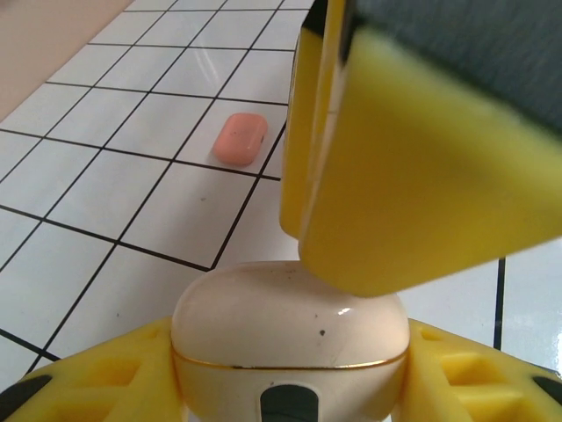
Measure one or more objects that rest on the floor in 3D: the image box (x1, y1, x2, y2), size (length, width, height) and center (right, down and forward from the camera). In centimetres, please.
pink soap bar: [213, 113, 268, 166], [5.5, 4.0, 2.1], [-3.6, -6.7, 33.8] cm

